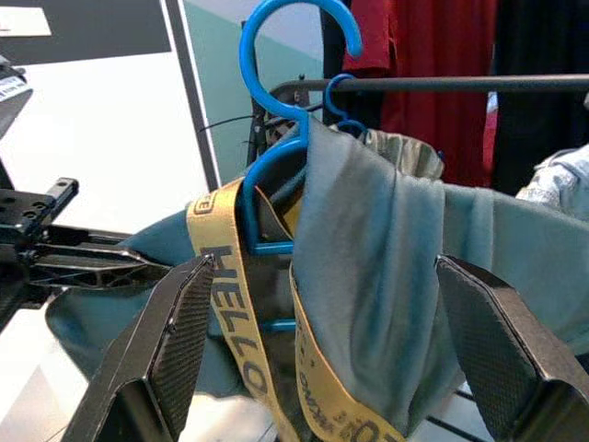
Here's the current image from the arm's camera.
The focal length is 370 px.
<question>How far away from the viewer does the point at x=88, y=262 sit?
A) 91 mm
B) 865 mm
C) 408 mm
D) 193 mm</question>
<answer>D)</answer>
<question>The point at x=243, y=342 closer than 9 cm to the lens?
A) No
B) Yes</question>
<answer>A)</answer>
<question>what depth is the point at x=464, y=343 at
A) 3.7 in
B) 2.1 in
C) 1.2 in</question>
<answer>A)</answer>
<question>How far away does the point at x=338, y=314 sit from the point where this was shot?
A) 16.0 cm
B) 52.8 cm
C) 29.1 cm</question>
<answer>A)</answer>
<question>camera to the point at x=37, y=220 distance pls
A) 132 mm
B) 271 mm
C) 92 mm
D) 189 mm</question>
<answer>D)</answer>
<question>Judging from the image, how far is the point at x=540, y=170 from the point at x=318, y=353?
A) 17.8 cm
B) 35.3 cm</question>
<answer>B)</answer>
